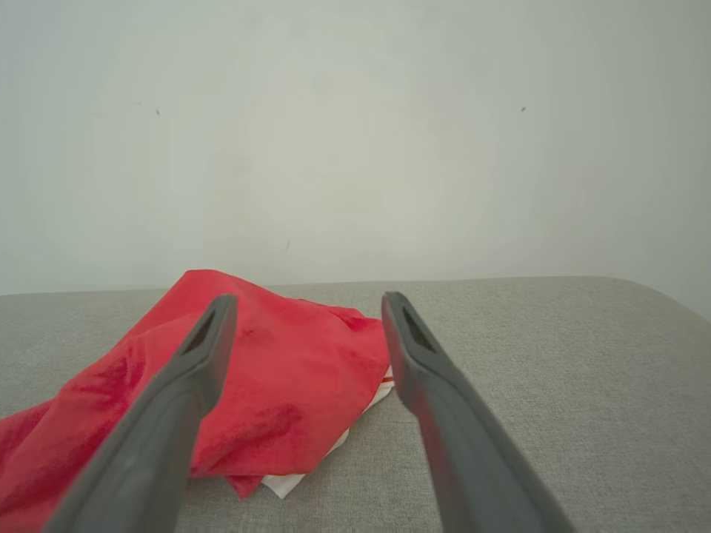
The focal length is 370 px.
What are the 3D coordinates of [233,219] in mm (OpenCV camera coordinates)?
(-216, -84, 636)

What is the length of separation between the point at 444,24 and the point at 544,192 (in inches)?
11.50

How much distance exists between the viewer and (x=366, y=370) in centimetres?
24.4

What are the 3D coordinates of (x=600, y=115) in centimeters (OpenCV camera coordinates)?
(35.9, -22.2, 57.3)

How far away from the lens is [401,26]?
1.773 ft

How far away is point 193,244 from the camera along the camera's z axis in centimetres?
65.3

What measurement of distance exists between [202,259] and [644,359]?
63.8 cm

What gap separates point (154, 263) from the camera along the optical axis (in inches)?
26.24

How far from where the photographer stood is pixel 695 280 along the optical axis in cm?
64.5

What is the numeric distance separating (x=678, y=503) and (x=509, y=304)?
232 millimetres

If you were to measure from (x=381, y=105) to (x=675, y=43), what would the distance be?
41.1 cm

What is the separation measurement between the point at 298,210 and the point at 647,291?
1.654 ft

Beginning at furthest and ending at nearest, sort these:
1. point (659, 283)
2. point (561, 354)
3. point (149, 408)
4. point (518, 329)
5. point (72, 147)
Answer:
point (659, 283)
point (72, 147)
point (518, 329)
point (561, 354)
point (149, 408)

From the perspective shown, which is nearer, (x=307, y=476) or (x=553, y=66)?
(x=307, y=476)

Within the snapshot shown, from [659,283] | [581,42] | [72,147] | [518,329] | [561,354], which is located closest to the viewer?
[561,354]

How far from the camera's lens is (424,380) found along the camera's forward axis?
8.1 centimetres

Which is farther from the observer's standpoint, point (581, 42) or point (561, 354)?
point (581, 42)

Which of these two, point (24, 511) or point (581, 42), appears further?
point (581, 42)

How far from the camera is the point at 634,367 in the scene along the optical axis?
0.307 metres

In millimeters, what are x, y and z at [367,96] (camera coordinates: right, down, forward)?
(18, -256, 571)

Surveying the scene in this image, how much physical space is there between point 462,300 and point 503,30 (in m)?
0.396

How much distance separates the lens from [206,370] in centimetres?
8.4

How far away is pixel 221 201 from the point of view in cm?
62.6
